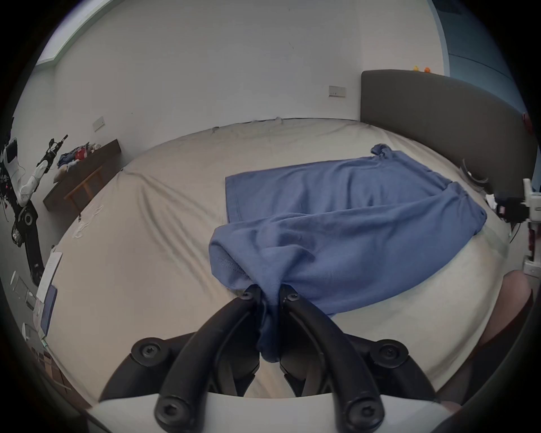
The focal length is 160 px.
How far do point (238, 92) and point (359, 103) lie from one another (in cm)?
106.7

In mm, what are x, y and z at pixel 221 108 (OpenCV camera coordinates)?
(-372, -825, 1008)

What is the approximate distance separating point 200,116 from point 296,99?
766 millimetres

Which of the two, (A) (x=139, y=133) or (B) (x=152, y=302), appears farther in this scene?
(A) (x=139, y=133)

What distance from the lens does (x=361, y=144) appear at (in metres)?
0.550

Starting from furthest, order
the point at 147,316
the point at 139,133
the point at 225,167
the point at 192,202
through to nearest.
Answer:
the point at 139,133, the point at 225,167, the point at 192,202, the point at 147,316

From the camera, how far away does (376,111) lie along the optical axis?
92.0cm

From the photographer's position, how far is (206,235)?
9.55 inches

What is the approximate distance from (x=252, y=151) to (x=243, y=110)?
0.803m

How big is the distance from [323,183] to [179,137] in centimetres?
125.5

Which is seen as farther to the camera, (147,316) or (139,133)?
(139,133)

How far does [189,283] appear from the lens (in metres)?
0.182

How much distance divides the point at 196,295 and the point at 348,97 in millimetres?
1641

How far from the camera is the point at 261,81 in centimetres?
91.6

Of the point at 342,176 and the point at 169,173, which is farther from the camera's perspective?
the point at 169,173

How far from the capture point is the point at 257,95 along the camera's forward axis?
988mm

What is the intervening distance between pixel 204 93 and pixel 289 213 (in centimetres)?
124.1

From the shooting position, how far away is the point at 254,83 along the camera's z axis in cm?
91.9

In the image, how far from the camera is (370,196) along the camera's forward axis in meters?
0.275

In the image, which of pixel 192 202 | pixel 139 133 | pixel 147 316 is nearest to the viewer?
pixel 147 316

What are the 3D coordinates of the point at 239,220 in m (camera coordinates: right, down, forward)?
(-0.051, 0.005, 0.261)

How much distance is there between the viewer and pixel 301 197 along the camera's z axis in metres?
0.287

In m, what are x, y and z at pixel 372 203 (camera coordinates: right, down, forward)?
(0.191, -0.025, 0.260)
